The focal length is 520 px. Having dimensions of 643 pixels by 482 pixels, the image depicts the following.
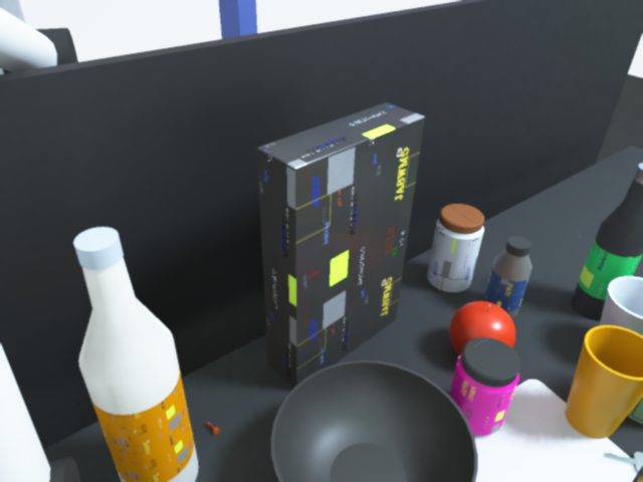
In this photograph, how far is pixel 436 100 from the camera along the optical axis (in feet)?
2.69

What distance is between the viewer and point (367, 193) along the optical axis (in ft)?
1.82

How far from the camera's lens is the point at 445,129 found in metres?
0.87

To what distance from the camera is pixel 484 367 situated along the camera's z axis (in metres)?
0.54

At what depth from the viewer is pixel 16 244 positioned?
0.51m

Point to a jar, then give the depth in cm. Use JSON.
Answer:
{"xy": [485, 383], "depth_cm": 53.9}

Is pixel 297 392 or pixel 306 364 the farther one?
pixel 306 364

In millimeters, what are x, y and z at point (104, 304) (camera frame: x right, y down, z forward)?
(-162, 48, 390)

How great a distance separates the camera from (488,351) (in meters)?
0.56

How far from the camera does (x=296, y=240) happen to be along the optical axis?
50.7cm

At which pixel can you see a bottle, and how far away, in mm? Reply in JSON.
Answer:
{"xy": [133, 372], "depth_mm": 411}

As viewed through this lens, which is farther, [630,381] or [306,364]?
[306,364]

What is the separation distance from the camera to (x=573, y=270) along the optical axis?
2.779 ft

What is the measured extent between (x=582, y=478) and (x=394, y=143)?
0.41 meters

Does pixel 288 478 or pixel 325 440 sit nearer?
pixel 288 478

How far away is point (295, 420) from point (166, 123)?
345 mm

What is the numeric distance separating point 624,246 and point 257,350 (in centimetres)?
49.8

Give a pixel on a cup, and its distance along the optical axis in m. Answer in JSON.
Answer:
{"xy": [603, 386], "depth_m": 0.538}

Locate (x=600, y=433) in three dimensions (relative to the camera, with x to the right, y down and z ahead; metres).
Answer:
(0.311, 0.215, 0.581)

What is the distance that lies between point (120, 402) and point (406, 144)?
376mm
